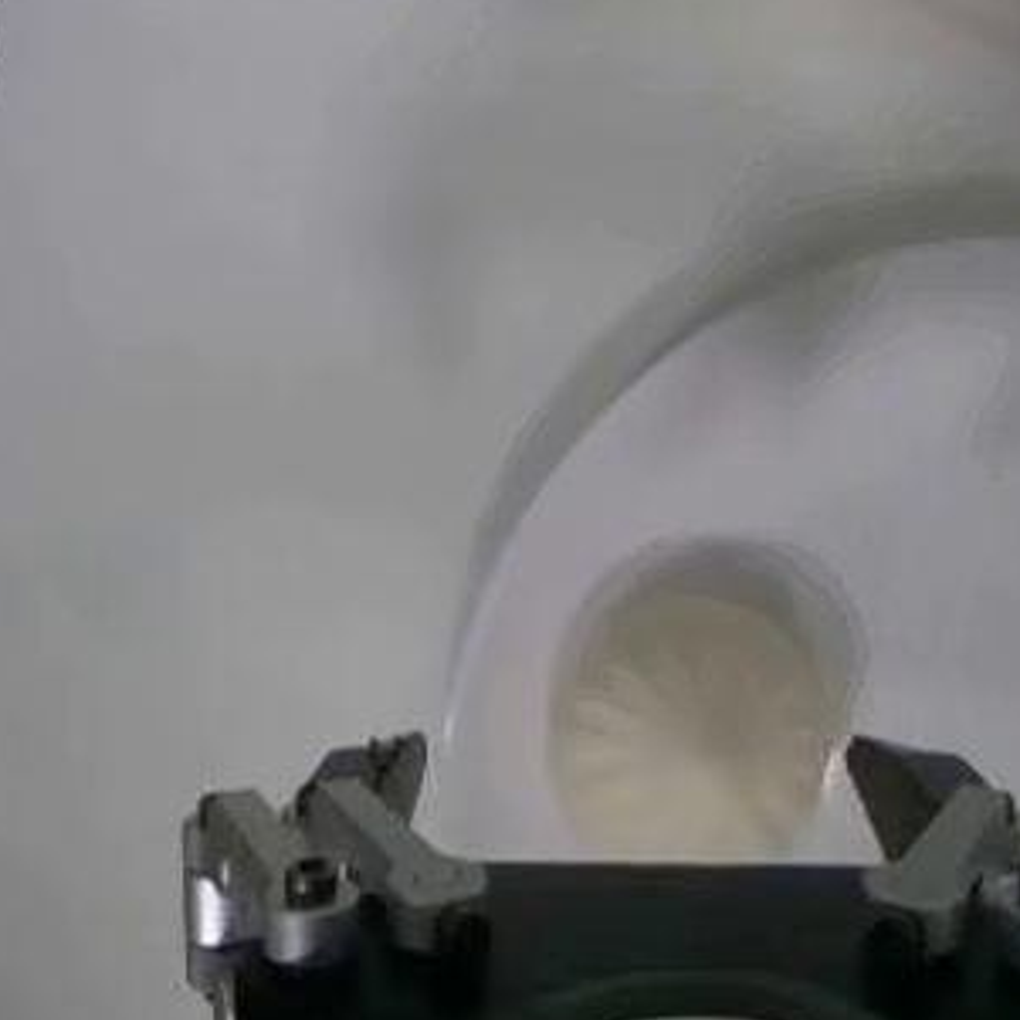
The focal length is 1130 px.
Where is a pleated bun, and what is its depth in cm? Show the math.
Position in the image: (706, 706)
Endpoints: (555, 716), (825, 734)
Size in pixels = sqrt((825 - 555)^2 + (734 - 716)^2) = 271 px
True size ≈ 7.4 cm
Distance = focal length * true size / size in pixels = 1130 * 7.4 / 271 = 30.9 cm
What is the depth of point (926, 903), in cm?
15.1
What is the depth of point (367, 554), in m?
0.343
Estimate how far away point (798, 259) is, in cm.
33.8
